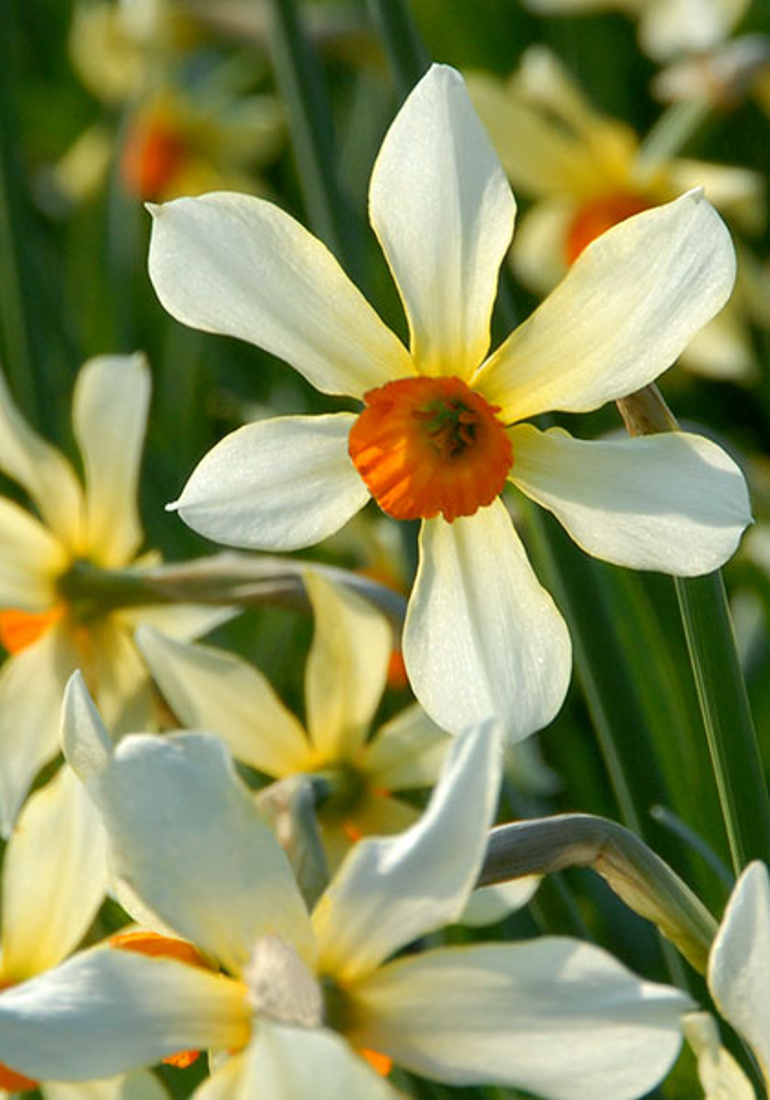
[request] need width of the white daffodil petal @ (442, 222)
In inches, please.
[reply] 0.6
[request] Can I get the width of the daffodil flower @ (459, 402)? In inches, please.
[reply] 2.8
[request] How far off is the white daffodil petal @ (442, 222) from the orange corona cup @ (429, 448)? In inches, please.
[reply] 1.2
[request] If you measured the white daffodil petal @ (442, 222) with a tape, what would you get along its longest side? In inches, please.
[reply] 1.5
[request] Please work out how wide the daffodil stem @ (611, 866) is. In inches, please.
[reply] 0.2
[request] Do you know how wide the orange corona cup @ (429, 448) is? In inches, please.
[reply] 0.8
